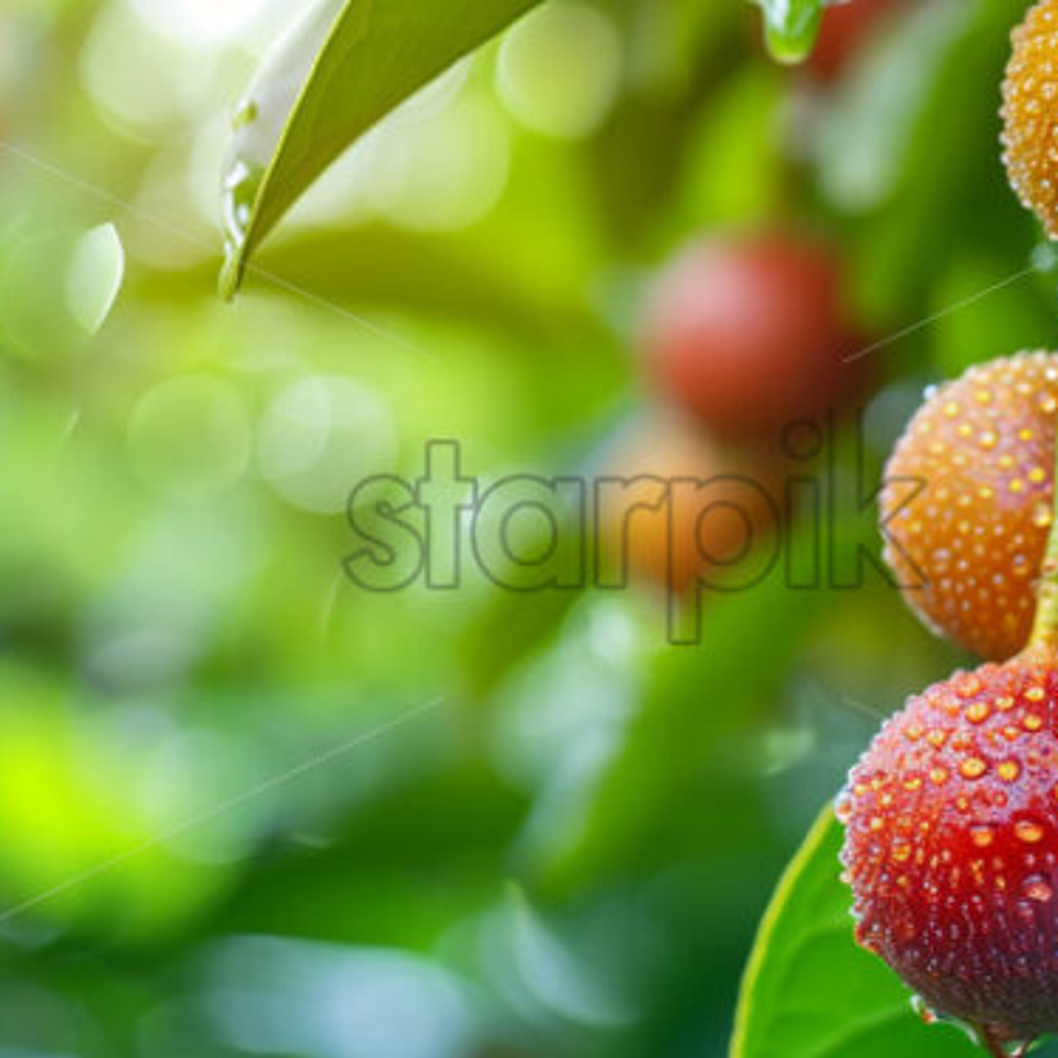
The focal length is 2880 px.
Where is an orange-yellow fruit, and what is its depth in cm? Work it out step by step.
Position in the image: (991, 493)
Edges: (932, 626), (1056, 355)
Apparent span = √((1056 - 932)² + (626 - 355)²) = 298 px
Physical span ≈ 2.5 cm
Distance from the camera = focal length · physical span / apparent span = 2880 · 2.5 / 298 = 24.2 cm
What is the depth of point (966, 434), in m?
0.24
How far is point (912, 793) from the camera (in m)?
0.21
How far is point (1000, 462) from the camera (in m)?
0.24
